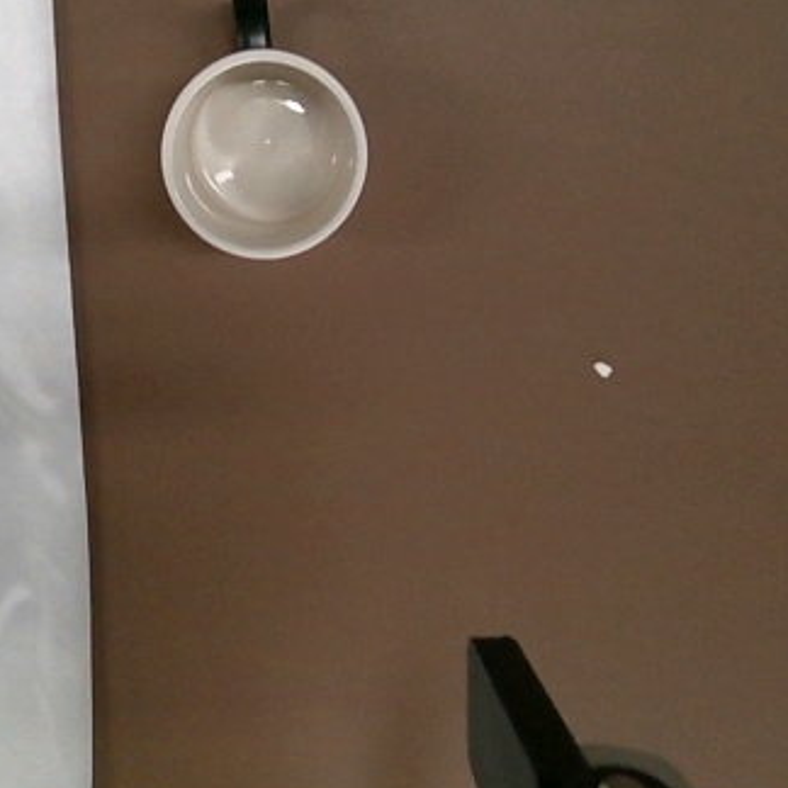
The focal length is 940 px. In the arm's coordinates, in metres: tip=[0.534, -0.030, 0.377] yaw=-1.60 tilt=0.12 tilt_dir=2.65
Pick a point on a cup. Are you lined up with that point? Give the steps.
Cup: pixel (263, 156)
Going straight down, the gripper lands at: (265, 270)
Error right in the picture ≈ -0.001 m
Error up in the picture ≈ 0.065 m
Picture right, in the arm's axes = (cos(yaw), sin(yaw)) = (cos(-1.60), sin(-1.60)) = (-0.029, -1.000)
Picture up, in the arm's axes = (-sin(yaw), cos(yaw)) = (1.000, -0.029)
Move = error right × picture right + error up × picture up = -0.001 × (-0.029, -1.000) + 0.065 × (1.000, -0.029) = (0.065, -0.001) m
New position = tip + move = (0.534, -0.030) + (0.065, -0.001) = (0.599, -0.031) m
Distance to move = √(0.065² + (-0.001)²) = 0.065 m
Lined up (within 0.02 m)? 0.065 ≥ 0.02, so no
